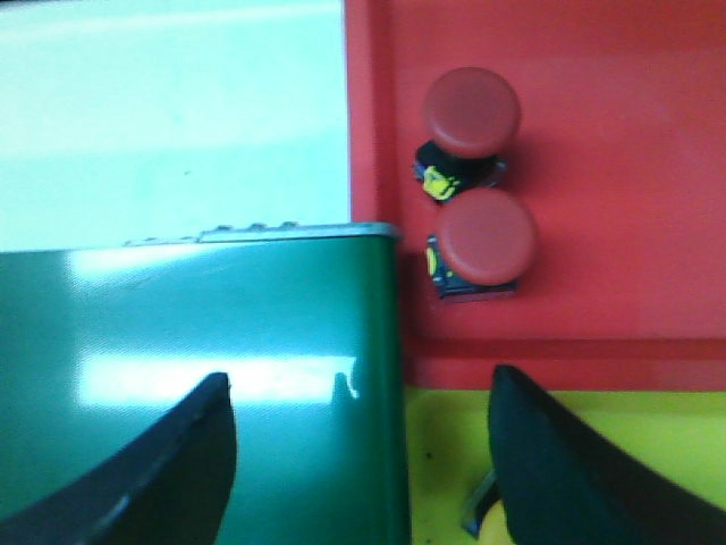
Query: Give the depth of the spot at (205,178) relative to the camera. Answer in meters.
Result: 0.310 meters
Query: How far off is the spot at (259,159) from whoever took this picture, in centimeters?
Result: 31.0 centimeters
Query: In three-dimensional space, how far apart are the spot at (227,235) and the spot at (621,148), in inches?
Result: 8.0 inches
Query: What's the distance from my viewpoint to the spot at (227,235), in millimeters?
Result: 227 millimeters
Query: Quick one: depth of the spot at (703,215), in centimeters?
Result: 27.9 centimeters
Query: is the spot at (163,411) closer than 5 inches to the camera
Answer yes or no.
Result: no
